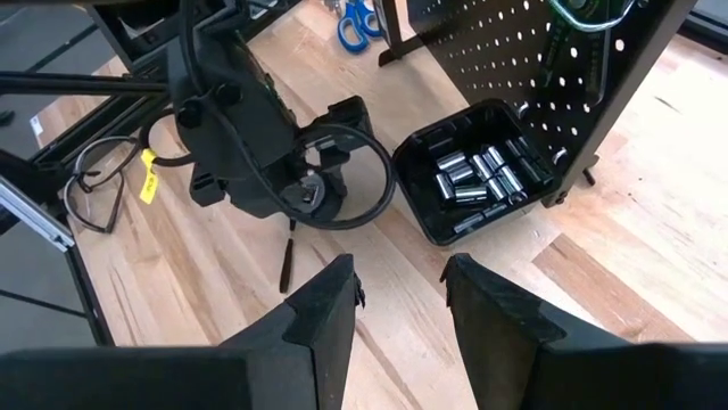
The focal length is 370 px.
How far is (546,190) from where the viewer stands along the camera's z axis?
1.003ft

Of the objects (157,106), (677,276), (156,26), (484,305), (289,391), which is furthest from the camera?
(157,106)

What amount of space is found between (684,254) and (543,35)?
0.824ft

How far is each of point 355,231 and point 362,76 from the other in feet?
0.730

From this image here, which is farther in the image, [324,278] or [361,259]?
[361,259]

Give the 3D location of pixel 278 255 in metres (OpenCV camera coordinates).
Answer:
(-0.108, 0.058, 0.428)

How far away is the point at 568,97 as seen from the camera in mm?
248

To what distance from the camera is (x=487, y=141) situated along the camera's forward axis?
1.124 ft

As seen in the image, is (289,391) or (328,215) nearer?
(289,391)

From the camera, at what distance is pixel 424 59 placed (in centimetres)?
49.2

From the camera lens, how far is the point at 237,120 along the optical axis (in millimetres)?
228

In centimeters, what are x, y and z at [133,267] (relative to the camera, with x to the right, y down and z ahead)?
(-30.4, 7.9, 46.8)

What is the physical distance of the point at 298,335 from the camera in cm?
6.1

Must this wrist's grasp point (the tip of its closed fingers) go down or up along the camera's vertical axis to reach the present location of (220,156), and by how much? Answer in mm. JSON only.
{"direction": "up", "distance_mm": 50}

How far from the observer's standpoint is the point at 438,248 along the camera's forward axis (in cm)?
38.9

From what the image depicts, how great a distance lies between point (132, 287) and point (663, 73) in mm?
676

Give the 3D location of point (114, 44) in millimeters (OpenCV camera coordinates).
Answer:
(-159, -99, 226)

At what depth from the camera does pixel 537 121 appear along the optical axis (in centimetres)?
29.7

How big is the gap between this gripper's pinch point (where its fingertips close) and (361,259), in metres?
0.299

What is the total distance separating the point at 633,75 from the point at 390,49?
342 mm

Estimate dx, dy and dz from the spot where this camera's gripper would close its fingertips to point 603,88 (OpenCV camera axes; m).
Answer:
(0.125, -0.087, 0.104)

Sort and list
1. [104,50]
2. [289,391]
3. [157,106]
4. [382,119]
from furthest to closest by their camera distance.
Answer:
[104,50], [157,106], [382,119], [289,391]

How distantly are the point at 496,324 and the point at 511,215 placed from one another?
0.885 feet

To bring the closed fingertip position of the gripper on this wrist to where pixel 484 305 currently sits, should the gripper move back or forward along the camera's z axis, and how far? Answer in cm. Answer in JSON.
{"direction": "back", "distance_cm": 3.1}

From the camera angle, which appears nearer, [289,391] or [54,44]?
[289,391]

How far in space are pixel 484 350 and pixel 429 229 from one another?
9.41 inches

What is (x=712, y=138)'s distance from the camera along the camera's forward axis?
1.215ft
